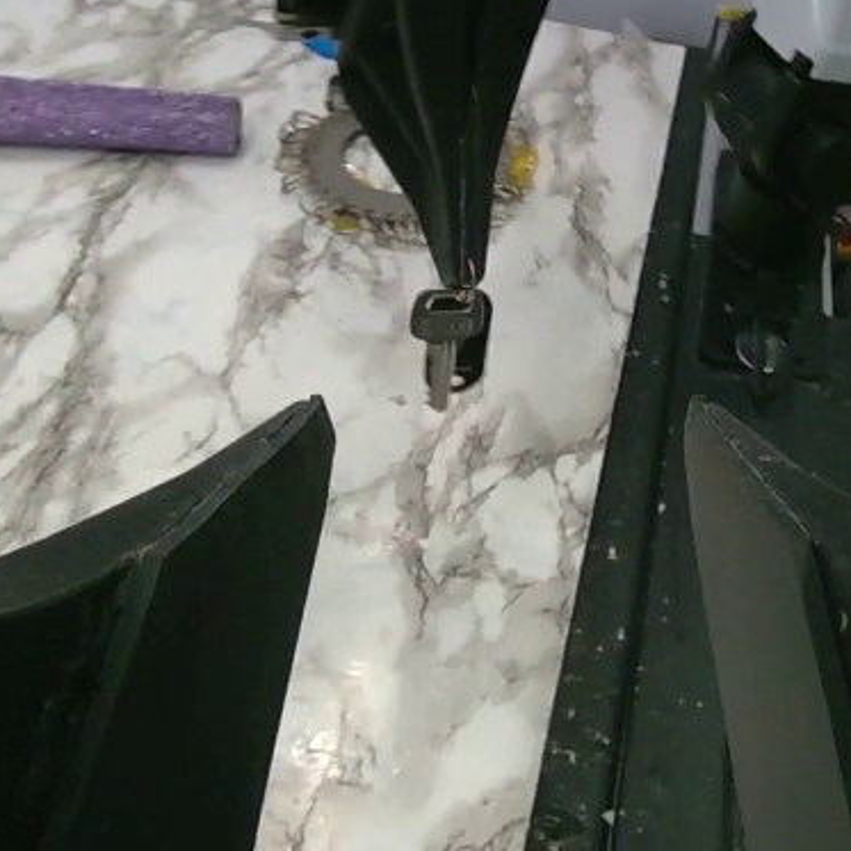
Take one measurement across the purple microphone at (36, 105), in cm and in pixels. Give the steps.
Actual size: about 3.9 cm
Opposite edges: (32, 145), (40, 81)
Apparent size = sqrt((40 - 32)^2 + (145 - 81)^2) = 64 px
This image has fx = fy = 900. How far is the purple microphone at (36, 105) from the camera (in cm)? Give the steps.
Distance from the camera = focal length * actual size / apparent size = 900 * 3.9 / 64 = 54.8 cm
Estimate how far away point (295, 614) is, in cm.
13.0
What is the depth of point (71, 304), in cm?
48.2
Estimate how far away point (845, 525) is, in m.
0.09
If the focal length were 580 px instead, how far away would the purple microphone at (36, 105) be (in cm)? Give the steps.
Distance from the camera = focal length * actual size / apparent size = 580 * 3.9 / 64 = 35.3 cm
